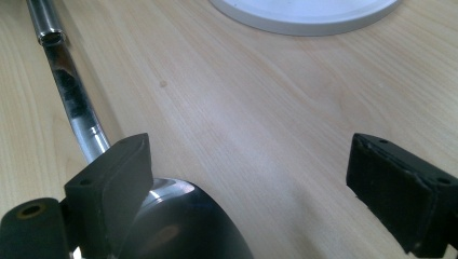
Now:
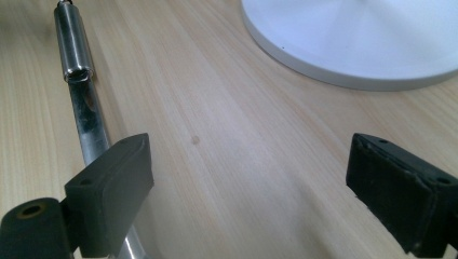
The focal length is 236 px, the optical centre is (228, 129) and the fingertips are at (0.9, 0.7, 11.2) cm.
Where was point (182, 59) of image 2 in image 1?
[149, 23]
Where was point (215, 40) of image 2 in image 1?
[178, 6]
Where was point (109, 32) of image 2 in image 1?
[78, 3]
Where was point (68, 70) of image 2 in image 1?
[41, 33]
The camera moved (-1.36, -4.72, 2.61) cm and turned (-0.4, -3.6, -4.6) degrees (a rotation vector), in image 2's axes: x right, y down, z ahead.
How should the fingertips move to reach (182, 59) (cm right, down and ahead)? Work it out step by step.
Same point in image 1: (149, 23)
Lens distortion: small
Without the rotation = (149, 23) rotated by (0.4, 3.6, 4.6) degrees = (174, 18)
Disparity in y = 18 − 59 = -41 px
Pixels from centre = 18 − 129 = -111 px
Depth = (focal length × move down − pixels from centre × move ahead) ÷ disparity = (236 × (-4.72) − (-111) × 2.61) ÷ (-41) = (-1113.92 − (-289.71)) ÷ (-41) = -824.21 ÷ (-41) = 20.1 cm
Right of the camera = (x − centre x) × depth ÷ focal length = (182 − 228) × 20.1 ÷ 236 = -3.9 cm
Down from the camera = (y − centre y) × depth ÷ focal length = (59 − 129) × 20.1 ÷ 236 = -6.0 cm
Offset = (right, down, depth) − fingertips = (-3.9, -6.0, 20.1) − (0.9, 0.7, 11.2) = (-4.8, -6.7, 8.9) cm
Between the fingers? no
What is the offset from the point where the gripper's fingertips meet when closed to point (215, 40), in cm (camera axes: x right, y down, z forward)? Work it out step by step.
Same point in image 1: (178, 6)
Lens distortion: small
Without the rotation = (178, 6) rotated by (0.4, 3.6, 4.6) degrees = (203, 2)
Disparity in y = 2 − 40 = -38 px
Pixels from centre = 2 − 129 = -127 px
Depth = (focal length × move down − pixels from centre × move ahead) ÷ disparity = (236 × (-4.72) − (-127) × 2.61) ÷ (-38) = (-1113.92 − (-331.47)) ÷ (-38) = -782.45 ÷ (-38) = 20.6 cm
Right of the camera = (x − centre x) × depth ÷ focal length = (215 − 228) × 20.6 ÷ 236 = -1.1 cm
Down from the camera = (y − centre y) × depth ÷ focal length = (40 − 129) × 20.6 ÷ 236 = -7.8 cm
Offset = (right, down, depth) − fingertips = (-1.1, -7.8, 20.6) − (0.9, 0.7, 11.2) = (-2.0, -8.5, 9.4) cm
Between the fingers? no
